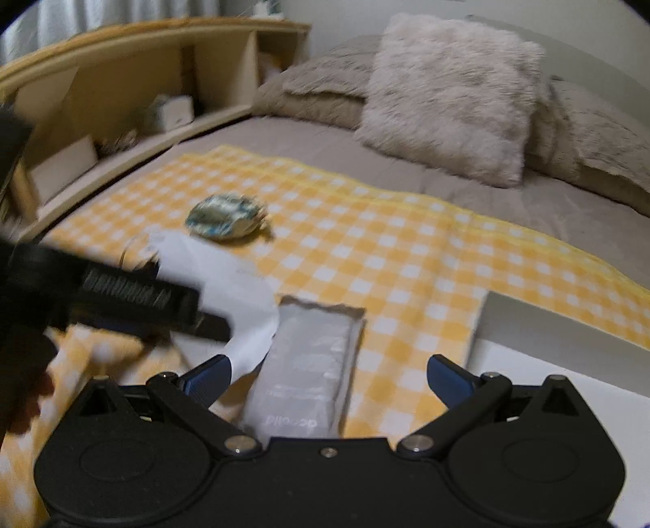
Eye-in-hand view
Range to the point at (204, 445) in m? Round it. approx. 0.05 metres
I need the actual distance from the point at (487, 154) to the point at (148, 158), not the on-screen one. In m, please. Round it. approx. 0.66 metres
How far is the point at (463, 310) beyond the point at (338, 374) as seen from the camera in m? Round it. approx. 0.07 metres
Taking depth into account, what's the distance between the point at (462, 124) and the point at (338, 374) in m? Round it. approx. 0.49 metres
